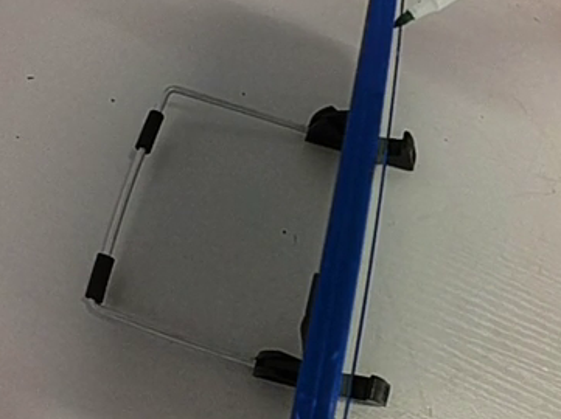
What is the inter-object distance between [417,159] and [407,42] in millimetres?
114

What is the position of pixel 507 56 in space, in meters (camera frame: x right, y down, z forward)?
(0.195, -0.133, 0.416)

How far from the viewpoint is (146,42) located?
0.384 m

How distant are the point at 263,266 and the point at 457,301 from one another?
0.401ft

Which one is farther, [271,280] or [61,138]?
[61,138]

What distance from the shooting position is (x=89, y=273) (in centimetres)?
30.1

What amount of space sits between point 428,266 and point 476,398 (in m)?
0.088

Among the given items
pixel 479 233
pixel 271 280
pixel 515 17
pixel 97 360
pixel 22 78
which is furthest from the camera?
pixel 515 17

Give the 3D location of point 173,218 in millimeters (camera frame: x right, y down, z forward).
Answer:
(-66, 5, 322)

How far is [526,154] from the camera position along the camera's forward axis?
0.369 m

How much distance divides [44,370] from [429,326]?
8.95 inches

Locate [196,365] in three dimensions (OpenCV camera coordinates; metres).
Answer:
(-0.047, 0.087, 0.284)

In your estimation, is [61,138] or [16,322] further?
[61,138]

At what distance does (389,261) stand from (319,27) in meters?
0.201

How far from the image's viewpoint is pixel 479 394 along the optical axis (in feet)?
0.941

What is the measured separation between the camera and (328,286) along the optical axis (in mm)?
76

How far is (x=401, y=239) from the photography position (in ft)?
1.079

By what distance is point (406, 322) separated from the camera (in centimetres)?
30.4

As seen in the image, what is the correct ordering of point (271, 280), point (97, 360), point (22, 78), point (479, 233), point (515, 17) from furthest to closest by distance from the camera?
point (515, 17), point (22, 78), point (479, 233), point (271, 280), point (97, 360)

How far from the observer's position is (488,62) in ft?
1.345

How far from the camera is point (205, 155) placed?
34.3 cm

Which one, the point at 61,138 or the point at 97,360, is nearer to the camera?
the point at 97,360

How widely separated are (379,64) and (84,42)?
1.146 ft
